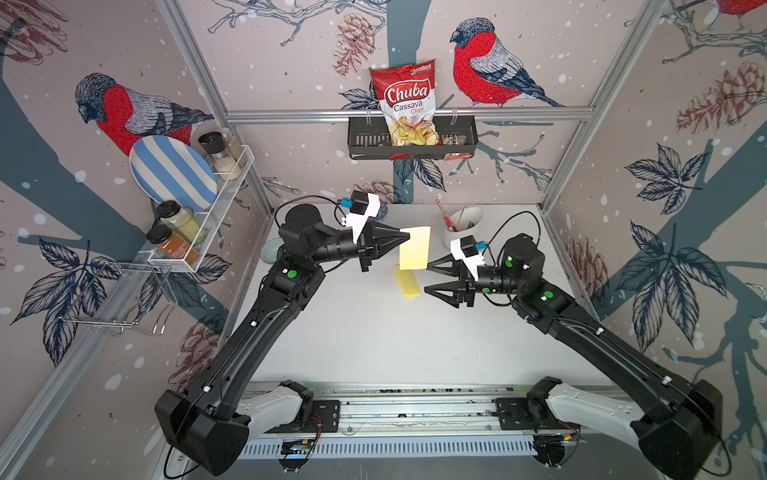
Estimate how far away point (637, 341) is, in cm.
81.9
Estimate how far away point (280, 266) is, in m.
0.515
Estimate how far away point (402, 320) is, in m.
0.935
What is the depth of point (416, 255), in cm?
61.3
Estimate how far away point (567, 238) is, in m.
1.139
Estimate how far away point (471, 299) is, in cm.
58.7
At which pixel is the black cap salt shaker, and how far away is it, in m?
(227, 170), 0.847 m
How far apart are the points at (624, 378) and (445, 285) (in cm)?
30.8
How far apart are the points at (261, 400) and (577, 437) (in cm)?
73.4
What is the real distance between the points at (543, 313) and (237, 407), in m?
0.517
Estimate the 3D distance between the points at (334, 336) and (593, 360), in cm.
70.1
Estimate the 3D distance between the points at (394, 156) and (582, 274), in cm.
80.1
